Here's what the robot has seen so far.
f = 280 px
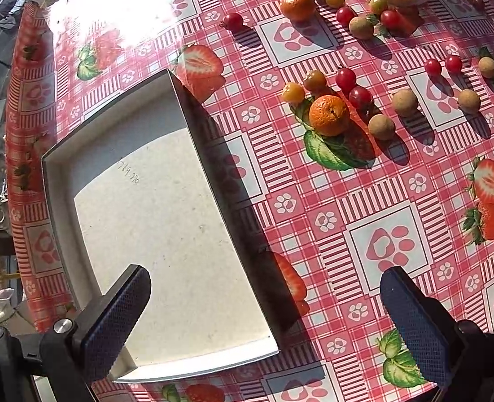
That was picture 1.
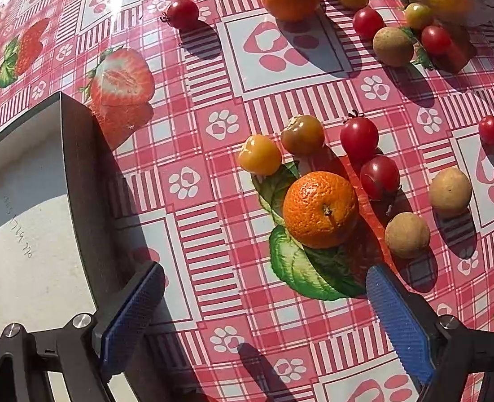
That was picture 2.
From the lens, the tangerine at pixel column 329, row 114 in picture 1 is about 224 millimetres away.
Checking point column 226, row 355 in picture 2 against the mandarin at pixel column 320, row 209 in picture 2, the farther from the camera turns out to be point column 226, row 355 in picture 2.
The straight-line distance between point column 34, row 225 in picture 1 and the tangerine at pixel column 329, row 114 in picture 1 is 382 millimetres.
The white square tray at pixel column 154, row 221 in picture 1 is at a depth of 279 millimetres.
